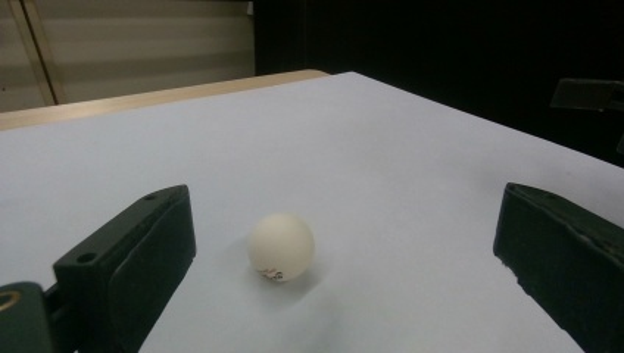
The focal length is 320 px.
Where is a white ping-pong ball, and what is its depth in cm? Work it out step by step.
Position in the image: (280, 246)
Edges: (247, 247), (314, 247)
Size in the image = 314 - 247 = 67 px
True size: about 3.8 cm
Distance from the camera = focal length * true size / size in the image = 320 * 3.8 / 67 = 18.1 cm
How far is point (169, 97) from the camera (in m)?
0.458
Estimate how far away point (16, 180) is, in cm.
24.3
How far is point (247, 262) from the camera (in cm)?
20.5
